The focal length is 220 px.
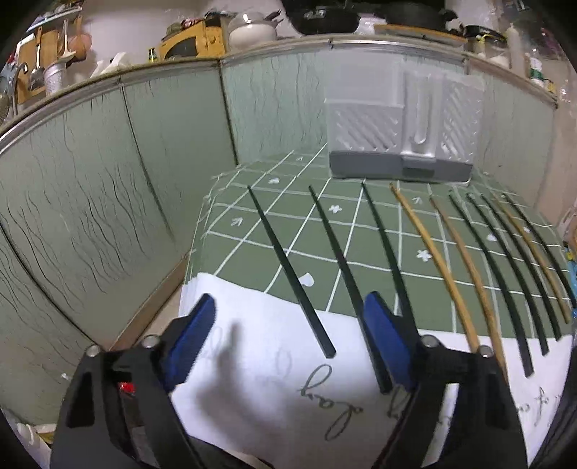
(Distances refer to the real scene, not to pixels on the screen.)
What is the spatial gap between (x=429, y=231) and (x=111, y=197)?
67.7 cm

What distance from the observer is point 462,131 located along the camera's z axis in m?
0.21

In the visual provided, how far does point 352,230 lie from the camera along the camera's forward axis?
0.685 feet

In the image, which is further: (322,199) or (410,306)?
(322,199)

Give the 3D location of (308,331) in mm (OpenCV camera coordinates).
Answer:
(12, 59, 135)

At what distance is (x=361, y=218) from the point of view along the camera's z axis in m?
0.22

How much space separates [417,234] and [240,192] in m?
0.22

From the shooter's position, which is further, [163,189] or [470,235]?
[163,189]

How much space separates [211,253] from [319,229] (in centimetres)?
10.6

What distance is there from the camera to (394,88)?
0.685ft

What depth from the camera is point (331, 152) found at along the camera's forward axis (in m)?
0.28

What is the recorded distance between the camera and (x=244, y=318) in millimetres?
147

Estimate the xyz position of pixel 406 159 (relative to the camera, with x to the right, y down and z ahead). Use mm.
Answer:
(159, -109, 256)

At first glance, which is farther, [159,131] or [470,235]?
[159,131]

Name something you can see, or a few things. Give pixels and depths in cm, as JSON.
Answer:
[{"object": "green checked tablecloth", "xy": [252, 231], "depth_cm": 22.3}]

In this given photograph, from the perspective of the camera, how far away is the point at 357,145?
10.42 inches

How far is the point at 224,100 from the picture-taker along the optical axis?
0.76 meters

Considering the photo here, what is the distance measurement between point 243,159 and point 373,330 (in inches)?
37.43
